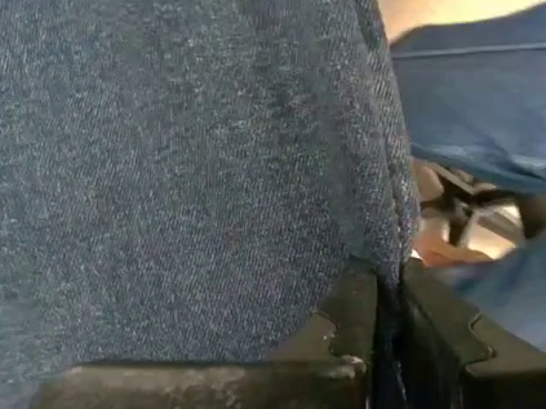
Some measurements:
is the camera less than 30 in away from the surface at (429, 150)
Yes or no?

Yes

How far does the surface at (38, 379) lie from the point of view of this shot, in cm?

18

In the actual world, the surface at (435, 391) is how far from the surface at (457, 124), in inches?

13

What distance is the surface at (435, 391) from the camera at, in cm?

6

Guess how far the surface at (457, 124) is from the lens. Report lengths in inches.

14

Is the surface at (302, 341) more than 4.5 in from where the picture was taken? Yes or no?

No

